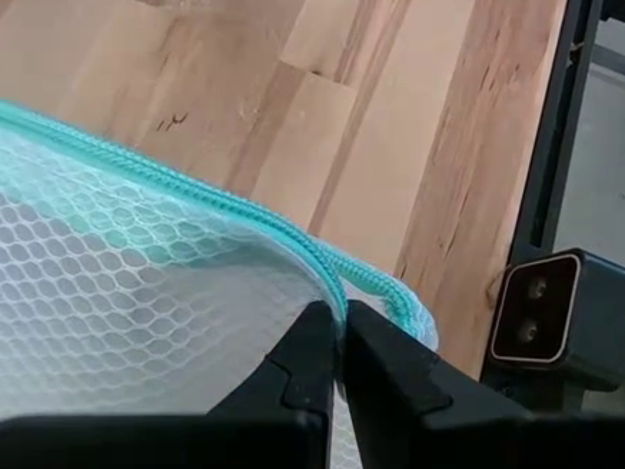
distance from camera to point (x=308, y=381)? approximately 6.6cm
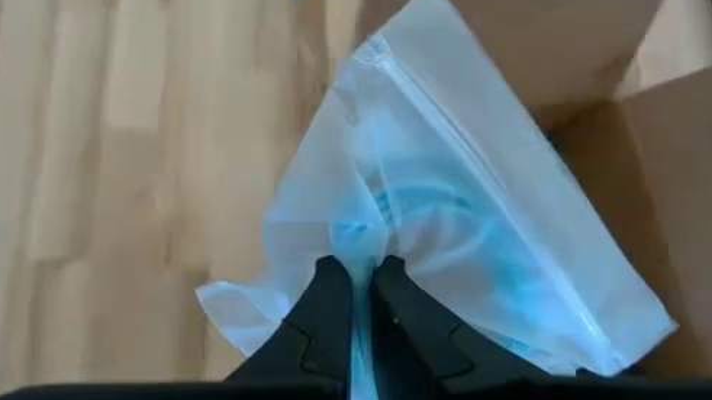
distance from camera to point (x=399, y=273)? approximately 9.9cm
